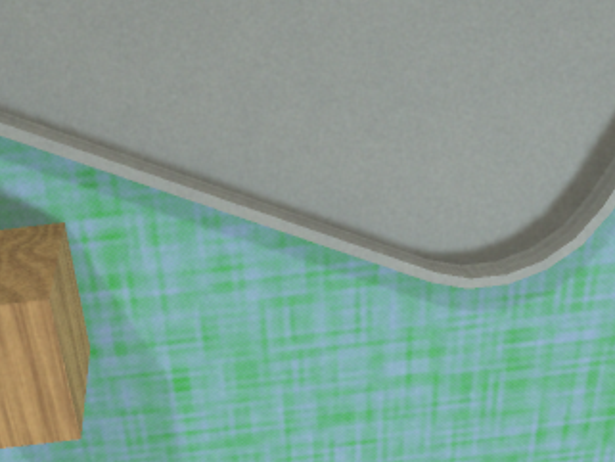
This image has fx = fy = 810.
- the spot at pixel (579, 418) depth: 29.7 centimetres
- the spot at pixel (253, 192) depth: 23.3 centimetres
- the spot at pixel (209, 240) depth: 24.1 centimetres
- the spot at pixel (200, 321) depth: 25.2 centimetres
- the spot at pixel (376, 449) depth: 28.8 centimetres
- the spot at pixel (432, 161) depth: 23.9 centimetres
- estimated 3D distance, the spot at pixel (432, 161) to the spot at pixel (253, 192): 5.1 centimetres
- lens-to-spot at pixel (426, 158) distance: 23.8 centimetres
